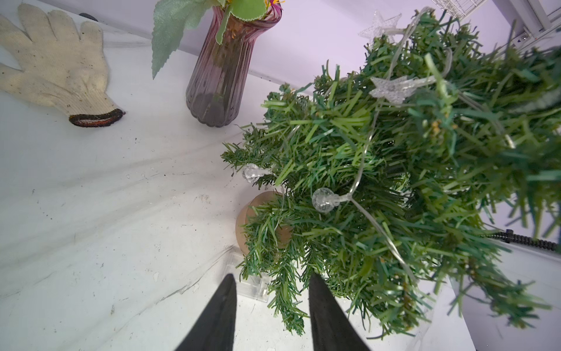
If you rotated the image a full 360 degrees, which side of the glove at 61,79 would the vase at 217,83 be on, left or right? Right
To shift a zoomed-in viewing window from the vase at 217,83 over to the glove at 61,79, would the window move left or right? Left
